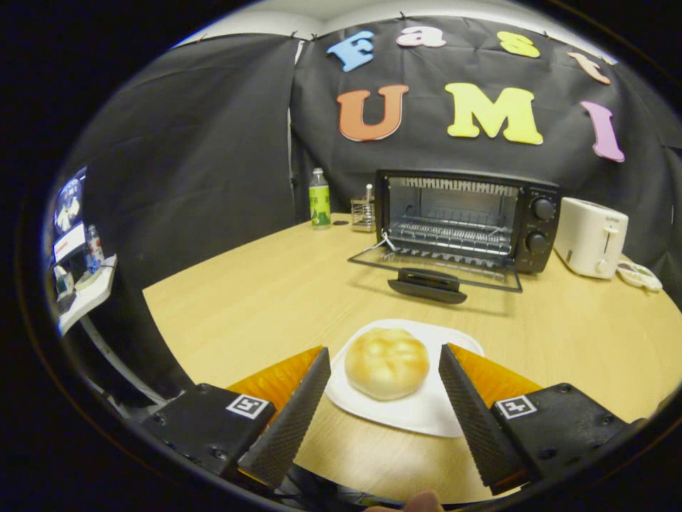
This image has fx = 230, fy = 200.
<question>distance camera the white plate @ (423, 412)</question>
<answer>about 5.7 inches</answer>
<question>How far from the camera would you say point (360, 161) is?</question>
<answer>about 32.4 inches</answer>
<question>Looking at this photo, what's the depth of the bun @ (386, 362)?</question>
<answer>about 6.5 inches</answer>
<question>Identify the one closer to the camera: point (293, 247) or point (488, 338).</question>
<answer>point (488, 338)</answer>
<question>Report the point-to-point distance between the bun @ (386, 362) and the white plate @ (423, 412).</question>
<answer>about 2.7 inches</answer>
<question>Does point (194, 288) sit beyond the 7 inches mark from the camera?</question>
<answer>yes</answer>
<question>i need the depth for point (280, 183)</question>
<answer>about 37.6 inches</answer>
